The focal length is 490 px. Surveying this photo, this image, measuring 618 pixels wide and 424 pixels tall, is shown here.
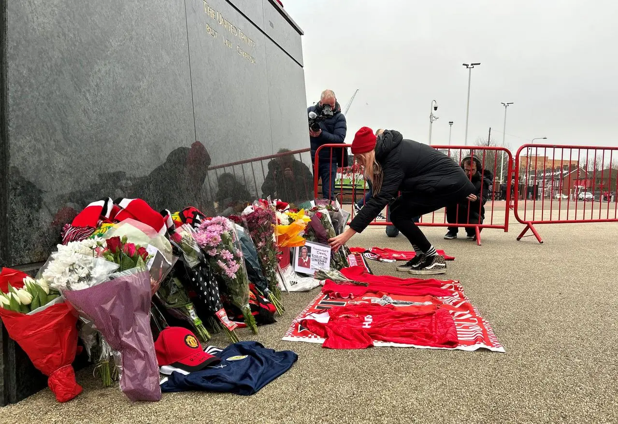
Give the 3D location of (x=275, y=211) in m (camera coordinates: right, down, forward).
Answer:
(-0.30, -0.01, 4.43)

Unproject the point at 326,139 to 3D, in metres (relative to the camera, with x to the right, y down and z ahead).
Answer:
(0.30, -1.26, 8.56)

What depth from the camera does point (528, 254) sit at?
6.58 meters

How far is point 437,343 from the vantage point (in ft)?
9.50

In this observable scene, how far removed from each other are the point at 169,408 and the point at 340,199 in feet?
22.1

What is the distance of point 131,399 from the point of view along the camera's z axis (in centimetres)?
218

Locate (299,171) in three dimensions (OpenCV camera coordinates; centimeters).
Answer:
(-15, -63, 772)

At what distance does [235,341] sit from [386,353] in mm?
899

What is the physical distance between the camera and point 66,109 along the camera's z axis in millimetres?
2752

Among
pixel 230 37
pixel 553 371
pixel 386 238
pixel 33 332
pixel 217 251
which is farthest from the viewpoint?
pixel 386 238

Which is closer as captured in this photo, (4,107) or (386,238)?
(4,107)

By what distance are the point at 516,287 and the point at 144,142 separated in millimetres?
3454

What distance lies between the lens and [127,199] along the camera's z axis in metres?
2.91

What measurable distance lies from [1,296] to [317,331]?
1759 mm

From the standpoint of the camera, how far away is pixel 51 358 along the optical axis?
2154 millimetres

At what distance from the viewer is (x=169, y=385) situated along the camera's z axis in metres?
2.30

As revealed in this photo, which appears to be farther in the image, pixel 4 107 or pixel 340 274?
pixel 340 274

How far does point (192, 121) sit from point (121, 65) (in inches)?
39.5

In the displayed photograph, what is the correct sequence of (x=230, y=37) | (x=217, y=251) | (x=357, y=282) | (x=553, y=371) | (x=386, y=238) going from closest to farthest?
(x=553, y=371) → (x=217, y=251) → (x=357, y=282) → (x=230, y=37) → (x=386, y=238)

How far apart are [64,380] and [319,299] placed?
223 cm

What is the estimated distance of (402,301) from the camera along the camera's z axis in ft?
12.8

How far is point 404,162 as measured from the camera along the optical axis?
505 cm

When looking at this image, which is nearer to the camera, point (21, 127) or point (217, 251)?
point (21, 127)
